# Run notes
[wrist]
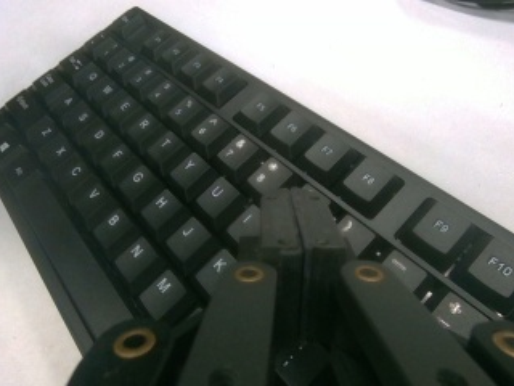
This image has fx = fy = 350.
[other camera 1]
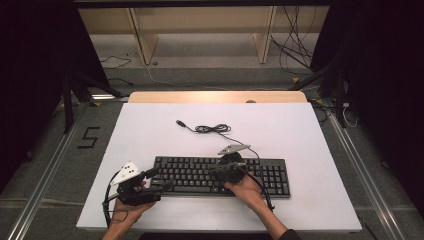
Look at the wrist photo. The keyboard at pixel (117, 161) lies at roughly sixteen centimetres from the camera.
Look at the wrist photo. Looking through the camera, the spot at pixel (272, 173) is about thirteen centimetres away.
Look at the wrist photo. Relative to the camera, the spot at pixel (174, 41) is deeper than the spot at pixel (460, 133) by four centimetres.
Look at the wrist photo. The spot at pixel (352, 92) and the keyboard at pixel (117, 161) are twelve centimetres apart.
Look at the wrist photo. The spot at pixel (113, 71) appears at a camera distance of nineteen centimetres.
